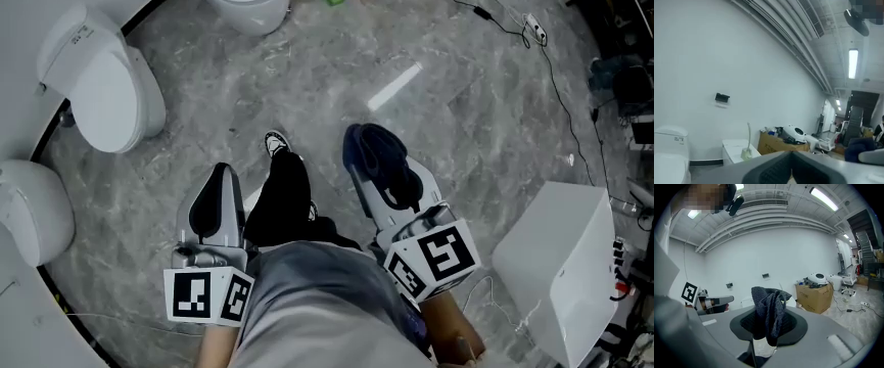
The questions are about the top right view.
[request] From this vantage point, how far off is point column 817, row 124? [centimeters] Roughly is fine. Answer in JSON.
[reply] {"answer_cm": 366}
[request] I want to know how far the toilet brush located at column 746, row 153 is from point column 793, row 63. [centimeters] Roughly is fine. Answer in JSON.
[reply] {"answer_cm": 222}
[request] Pick the farther one: point column 858, row 90 or the toilet brush located at column 746, row 153. Answer in JSON.
[reply] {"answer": "point column 858, row 90"}
[request] Tell me how far into the scene point column 735, row 56 sits, measured from the camera. [centimeters] Roughly is fine. Answer in JSON.
[reply] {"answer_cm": 134}
[request] From point column 858, row 90, how far is point column 735, row 56? [centimeters] Roughly is fine. Answer in JSON.
[reply] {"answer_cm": 443}
[request] How far apart are point column 817, row 124 and point column 720, row 98 in real space, point to point? [centimeters] Roughly is fine. Answer in JSON.
[reply] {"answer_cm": 429}
[request] distance camera point column 832, row 48
[centimeters] Roughly is fine. Answer in JSON.
[reply] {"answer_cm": 183}
